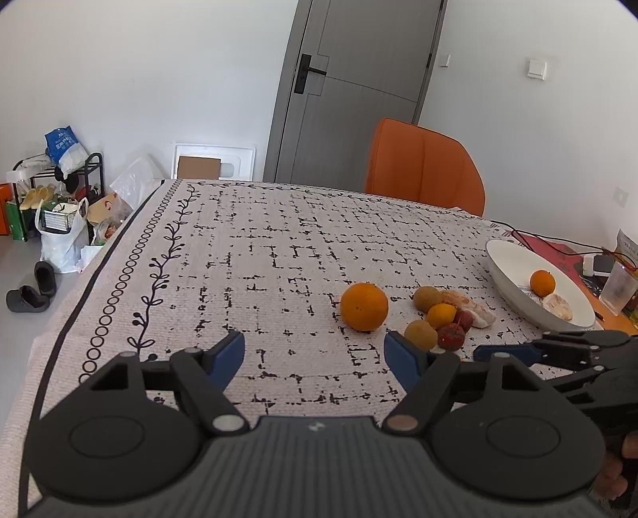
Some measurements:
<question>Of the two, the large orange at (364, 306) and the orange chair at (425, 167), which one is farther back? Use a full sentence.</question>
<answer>Measured from the camera, the farther of the large orange at (364, 306) and the orange chair at (425, 167) is the orange chair.</answer>
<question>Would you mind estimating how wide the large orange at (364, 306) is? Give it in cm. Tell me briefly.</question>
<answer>The large orange at (364, 306) is roughly 3.9 centimeters across.</answer>
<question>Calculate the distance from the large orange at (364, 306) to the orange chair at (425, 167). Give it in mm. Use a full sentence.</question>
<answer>The distance of the large orange at (364, 306) from the orange chair at (425, 167) is about 773 millimeters.</answer>
